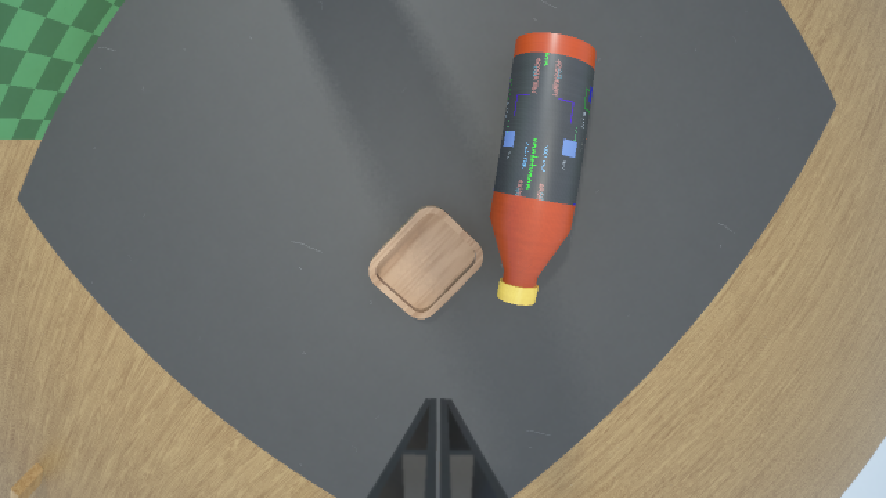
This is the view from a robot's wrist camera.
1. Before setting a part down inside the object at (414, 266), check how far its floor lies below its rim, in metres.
0.008
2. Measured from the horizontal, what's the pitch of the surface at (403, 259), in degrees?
0
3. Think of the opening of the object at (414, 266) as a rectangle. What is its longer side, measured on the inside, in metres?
0.068
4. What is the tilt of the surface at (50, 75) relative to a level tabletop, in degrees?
90
